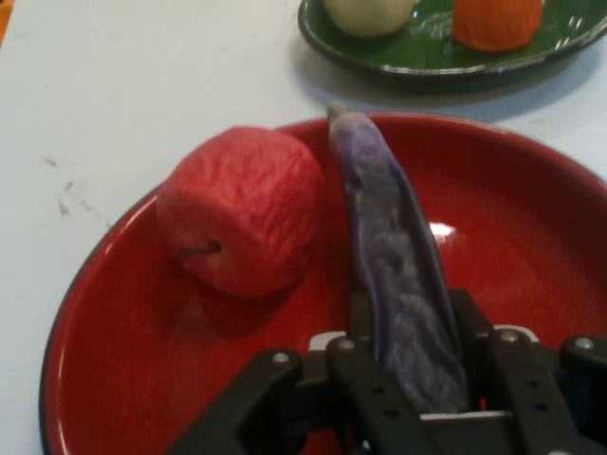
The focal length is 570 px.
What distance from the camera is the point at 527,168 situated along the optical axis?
0.271 metres

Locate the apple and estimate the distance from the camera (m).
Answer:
[242,209], 0.229 m

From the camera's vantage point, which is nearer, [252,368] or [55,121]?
[252,368]

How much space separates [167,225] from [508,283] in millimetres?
153

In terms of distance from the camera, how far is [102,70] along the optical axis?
0.464 meters

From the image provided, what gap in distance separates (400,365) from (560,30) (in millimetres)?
330

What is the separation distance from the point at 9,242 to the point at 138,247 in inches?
4.23

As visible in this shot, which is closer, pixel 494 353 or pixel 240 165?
pixel 494 353

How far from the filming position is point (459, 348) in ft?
0.524

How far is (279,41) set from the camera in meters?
0.461

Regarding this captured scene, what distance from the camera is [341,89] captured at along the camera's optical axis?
39.6cm

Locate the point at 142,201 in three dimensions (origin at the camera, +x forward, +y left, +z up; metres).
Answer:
(0.276, 0.078, 0.012)

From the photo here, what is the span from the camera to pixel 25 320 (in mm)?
284

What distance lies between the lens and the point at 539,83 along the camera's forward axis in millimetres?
370

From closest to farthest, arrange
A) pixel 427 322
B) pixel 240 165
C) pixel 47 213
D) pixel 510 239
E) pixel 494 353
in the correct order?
1. pixel 494 353
2. pixel 427 322
3. pixel 240 165
4. pixel 510 239
5. pixel 47 213

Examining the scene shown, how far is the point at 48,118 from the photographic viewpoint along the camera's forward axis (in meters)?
0.421

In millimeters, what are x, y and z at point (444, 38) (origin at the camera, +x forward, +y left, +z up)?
(422, -102, 138)

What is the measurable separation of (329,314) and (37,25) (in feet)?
1.500
